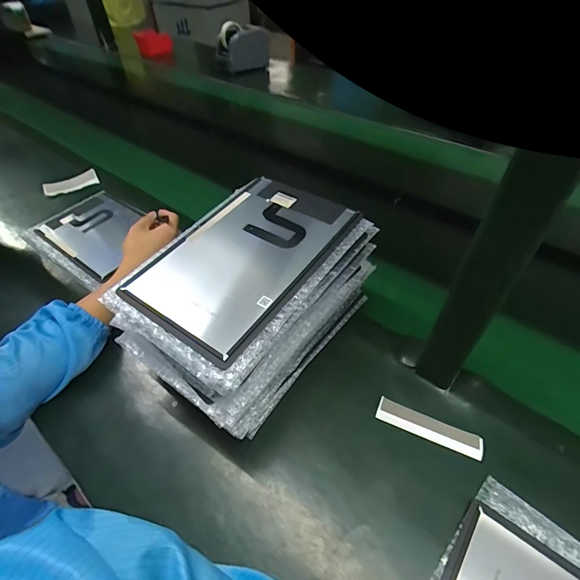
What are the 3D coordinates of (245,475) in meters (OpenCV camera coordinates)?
(-0.048, 0.196, 0.378)

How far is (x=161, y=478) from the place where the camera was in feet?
1.228

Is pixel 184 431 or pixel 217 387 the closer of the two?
pixel 217 387

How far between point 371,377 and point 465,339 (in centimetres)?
13.1

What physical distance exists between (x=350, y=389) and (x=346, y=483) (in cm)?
10.5

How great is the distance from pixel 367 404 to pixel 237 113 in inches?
48.80

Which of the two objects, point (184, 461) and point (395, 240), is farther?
point (395, 240)

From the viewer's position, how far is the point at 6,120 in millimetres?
643

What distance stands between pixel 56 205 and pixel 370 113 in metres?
1.191

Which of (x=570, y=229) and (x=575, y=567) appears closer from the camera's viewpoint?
(x=575, y=567)

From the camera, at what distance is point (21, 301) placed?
2.193 feet

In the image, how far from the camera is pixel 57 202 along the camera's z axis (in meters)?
0.668

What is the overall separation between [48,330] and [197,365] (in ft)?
0.768

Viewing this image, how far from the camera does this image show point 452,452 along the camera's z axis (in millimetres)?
384

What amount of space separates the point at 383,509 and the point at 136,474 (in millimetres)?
258

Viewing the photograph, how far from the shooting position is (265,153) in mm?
1539

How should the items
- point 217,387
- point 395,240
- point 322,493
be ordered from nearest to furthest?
point 217,387, point 322,493, point 395,240

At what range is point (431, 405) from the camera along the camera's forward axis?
42.5 cm

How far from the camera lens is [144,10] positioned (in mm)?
1844

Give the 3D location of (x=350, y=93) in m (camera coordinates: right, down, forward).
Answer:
(0.233, -0.759, 1.379)

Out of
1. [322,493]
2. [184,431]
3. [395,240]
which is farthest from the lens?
[395,240]

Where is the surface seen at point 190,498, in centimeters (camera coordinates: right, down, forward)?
(-10.1, 21.2, 36.3)

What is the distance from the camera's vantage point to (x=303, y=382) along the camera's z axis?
0.445 metres
